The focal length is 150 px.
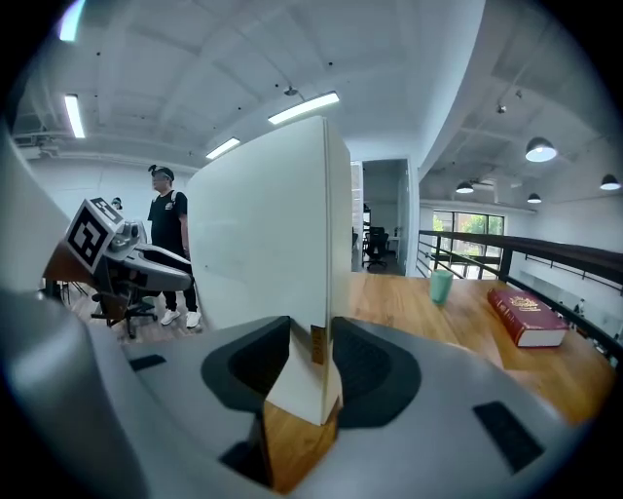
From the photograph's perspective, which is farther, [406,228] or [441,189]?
[441,189]

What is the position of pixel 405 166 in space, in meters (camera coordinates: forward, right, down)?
(2.393, 1.846, -1.566)

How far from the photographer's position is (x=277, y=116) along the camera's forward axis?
74.10 inches

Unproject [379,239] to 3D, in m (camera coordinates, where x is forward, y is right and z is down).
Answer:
(3.088, 1.499, -0.138)

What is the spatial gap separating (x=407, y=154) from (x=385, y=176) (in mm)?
2749

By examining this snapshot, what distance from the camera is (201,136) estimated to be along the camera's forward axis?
9.817ft

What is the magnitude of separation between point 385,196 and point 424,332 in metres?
5.50

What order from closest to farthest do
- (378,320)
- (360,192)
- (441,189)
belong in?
1. (378,320)
2. (360,192)
3. (441,189)

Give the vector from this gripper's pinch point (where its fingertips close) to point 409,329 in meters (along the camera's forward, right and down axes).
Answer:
(0.185, 0.247, 0.155)

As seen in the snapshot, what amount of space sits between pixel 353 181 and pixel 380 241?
1423mm

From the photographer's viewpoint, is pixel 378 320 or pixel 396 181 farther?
pixel 396 181

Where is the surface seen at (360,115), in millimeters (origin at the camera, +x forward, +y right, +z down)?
(2390, 1024, -2734)

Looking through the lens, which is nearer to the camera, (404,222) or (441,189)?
(404,222)

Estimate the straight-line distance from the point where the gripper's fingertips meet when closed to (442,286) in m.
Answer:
0.48

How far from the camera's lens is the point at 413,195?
89.01 inches

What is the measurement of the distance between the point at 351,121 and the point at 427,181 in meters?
3.54

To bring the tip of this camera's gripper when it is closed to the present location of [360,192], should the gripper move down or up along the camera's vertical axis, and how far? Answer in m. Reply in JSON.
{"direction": "up", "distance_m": 1.085}

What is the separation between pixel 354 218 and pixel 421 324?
2.65 meters

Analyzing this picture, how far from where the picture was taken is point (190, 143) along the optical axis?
314.2cm

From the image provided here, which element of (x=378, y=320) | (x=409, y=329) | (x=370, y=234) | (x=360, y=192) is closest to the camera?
(x=409, y=329)

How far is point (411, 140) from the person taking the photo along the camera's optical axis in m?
2.08

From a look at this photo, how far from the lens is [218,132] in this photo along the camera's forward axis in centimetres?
293.7

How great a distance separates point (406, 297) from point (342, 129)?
343.3 cm

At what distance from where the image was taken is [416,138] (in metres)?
2.02

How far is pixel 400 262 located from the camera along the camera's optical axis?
3227 millimetres

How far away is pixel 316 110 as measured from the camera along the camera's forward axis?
2.45m
